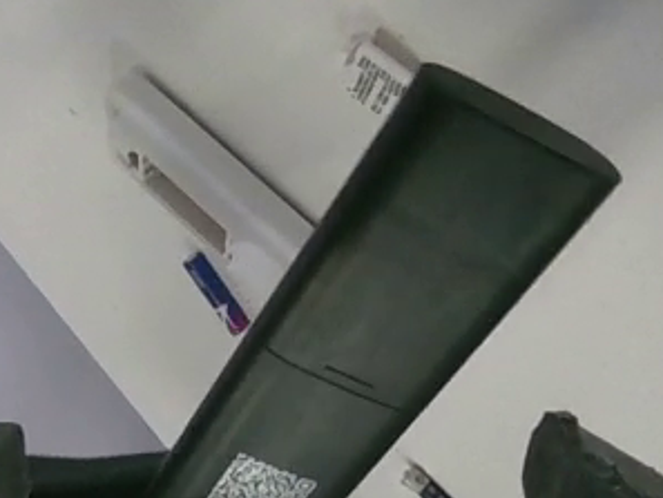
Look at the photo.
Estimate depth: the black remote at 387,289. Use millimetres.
About 175 millimetres

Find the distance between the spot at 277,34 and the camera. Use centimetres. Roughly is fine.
About 30 centimetres

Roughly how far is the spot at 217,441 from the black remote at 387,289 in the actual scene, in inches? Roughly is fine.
About 2 inches

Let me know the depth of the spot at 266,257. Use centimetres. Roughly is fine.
About 35 centimetres

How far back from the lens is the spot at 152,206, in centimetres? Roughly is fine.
About 45 centimetres

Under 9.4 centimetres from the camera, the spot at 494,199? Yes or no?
No

